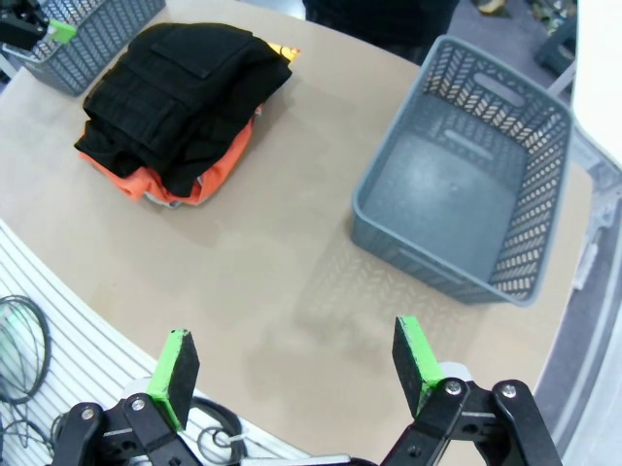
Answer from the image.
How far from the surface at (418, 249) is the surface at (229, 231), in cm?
24.6 centimeters.

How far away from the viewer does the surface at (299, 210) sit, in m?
0.468 meters.

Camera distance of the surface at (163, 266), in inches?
17.6 inches.

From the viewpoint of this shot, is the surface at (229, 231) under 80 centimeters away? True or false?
True.

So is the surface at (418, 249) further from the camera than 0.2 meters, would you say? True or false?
True.

